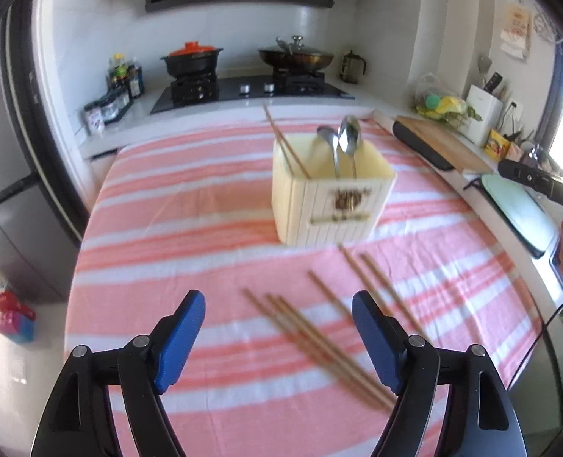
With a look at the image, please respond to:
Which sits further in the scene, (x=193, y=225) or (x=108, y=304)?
(x=193, y=225)

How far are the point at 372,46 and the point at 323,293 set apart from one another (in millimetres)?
1209

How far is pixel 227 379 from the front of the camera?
0.219 meters

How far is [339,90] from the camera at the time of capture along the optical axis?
32.94 inches

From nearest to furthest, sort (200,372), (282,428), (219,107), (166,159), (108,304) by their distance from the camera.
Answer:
1. (282,428)
2. (200,372)
3. (108,304)
4. (166,159)
5. (219,107)

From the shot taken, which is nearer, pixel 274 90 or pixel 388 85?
pixel 274 90

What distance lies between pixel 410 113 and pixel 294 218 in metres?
0.841

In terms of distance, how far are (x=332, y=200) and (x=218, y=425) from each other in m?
0.300

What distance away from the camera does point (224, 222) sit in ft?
1.231

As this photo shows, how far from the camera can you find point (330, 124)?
68.6 centimetres

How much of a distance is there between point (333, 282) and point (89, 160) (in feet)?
2.585

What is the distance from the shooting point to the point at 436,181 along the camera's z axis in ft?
1.727

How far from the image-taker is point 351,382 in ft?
0.725

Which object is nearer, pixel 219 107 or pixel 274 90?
pixel 219 107

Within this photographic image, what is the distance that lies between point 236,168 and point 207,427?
1.513ft

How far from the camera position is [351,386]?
21.8 cm

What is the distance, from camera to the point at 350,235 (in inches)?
13.75

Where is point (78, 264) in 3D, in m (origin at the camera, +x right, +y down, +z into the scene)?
(-0.356, 0.061, 0.291)

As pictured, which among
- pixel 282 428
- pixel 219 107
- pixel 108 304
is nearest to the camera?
pixel 282 428

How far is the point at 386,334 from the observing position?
3.04 inches

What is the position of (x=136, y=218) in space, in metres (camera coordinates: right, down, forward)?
(-0.265, -0.019, 0.370)

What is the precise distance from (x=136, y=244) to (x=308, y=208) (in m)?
0.279

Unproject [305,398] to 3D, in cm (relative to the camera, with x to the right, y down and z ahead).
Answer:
(2.8, 18.8, 20.8)
